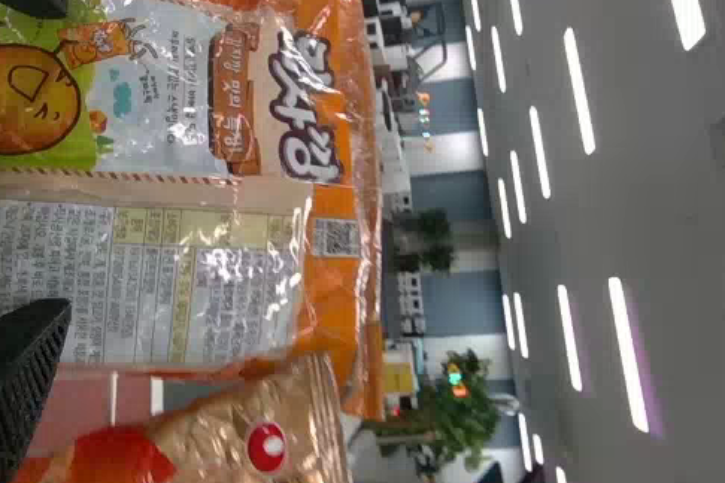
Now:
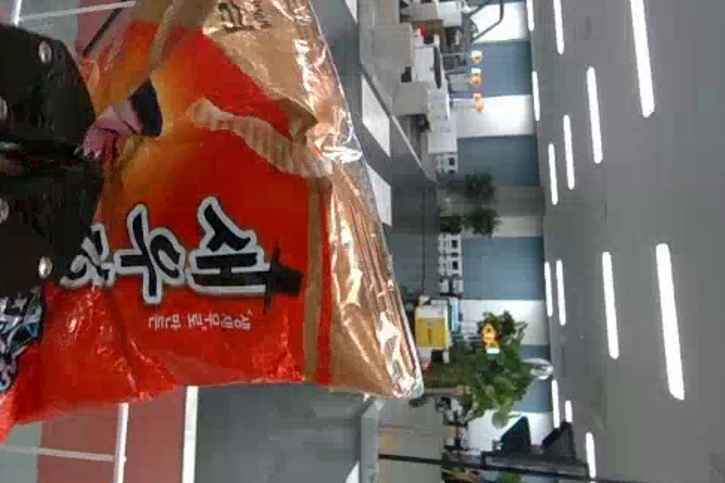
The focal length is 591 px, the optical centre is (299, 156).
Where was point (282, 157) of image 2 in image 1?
out of view
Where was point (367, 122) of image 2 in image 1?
hidden
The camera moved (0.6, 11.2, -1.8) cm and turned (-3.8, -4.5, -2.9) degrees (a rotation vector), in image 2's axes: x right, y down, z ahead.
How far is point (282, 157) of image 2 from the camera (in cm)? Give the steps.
In image 1: out of view, so can't triangulate
Estimated depth ≈ 16.2 cm
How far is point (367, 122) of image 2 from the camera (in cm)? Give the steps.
In image 1: hidden, so can't triangulate
Estimated depth ≈ 586.5 cm
